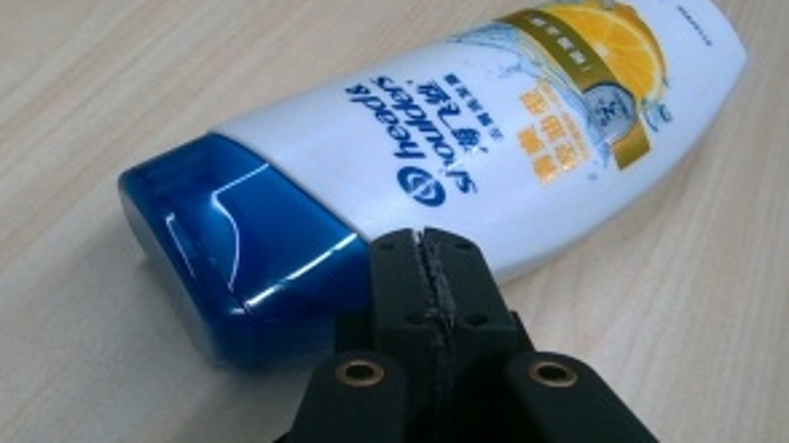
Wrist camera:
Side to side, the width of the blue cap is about 3.2 cm.
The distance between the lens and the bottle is 12.9 cm.
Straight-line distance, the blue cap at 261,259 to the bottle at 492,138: 5.7 cm.
